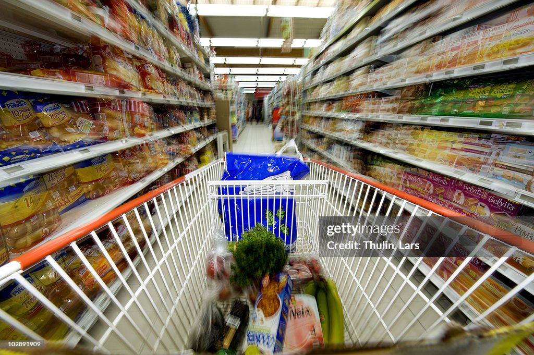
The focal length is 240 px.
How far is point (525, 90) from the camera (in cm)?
61.7
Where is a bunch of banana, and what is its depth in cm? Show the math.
Pixel: (328, 310)
Endpoints: (319, 281), (338, 345)
Size in pixels = √((338 − 319)² + (345 − 281)²) = 67 px
Actual size ≈ 16.1 cm
Distance from the camera = focal length × actual size / size in pixels = 240 × 16.1 / 67 = 57.7 cm
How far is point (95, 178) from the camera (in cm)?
80.1
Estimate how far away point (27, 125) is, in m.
0.615
